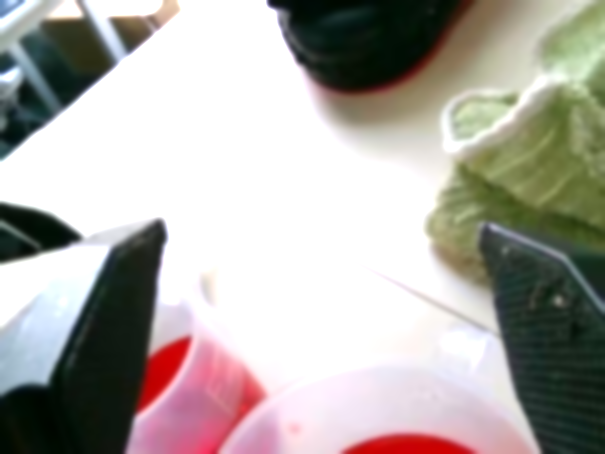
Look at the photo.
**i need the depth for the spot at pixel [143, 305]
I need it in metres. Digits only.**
0.086

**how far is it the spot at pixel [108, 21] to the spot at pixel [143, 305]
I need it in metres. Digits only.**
1.113

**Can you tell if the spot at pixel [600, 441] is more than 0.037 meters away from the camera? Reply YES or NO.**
YES.

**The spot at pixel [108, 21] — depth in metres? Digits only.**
1.056

